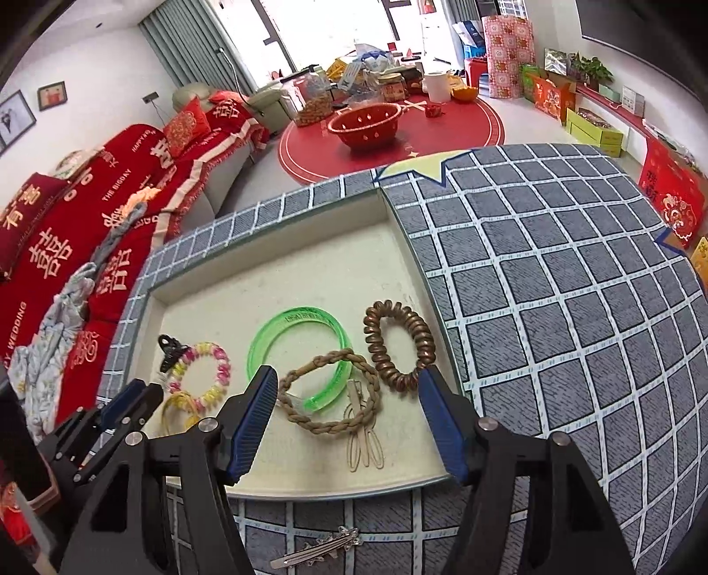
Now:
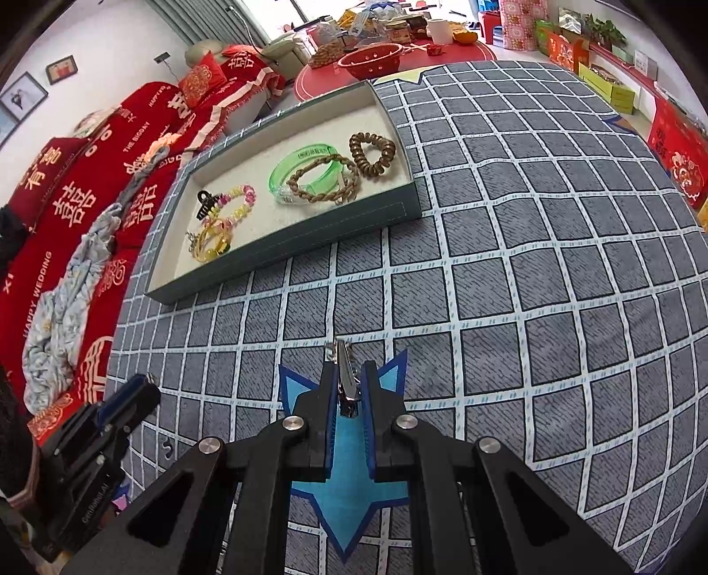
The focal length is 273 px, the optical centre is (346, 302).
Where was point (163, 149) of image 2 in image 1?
[140, 206]
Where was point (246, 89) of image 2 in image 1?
[230, 142]
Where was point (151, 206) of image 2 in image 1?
[124, 274]
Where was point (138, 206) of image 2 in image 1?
[111, 272]
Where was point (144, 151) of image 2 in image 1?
[123, 203]
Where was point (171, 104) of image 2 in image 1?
[153, 151]
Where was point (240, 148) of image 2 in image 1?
[207, 269]
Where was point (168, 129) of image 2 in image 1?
[148, 180]
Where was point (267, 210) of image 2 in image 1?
hidden
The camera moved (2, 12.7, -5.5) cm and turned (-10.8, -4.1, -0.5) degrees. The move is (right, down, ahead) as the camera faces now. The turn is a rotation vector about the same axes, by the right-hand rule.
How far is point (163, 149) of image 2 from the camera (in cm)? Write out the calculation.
In image 1: (140, 206)
Lens distortion: too large to triangulate
Depth ≈ 96.3 cm
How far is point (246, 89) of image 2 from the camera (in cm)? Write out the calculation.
In image 1: (230, 142)
Lens distortion: too large to triangulate
Depth ≈ 127.8 cm
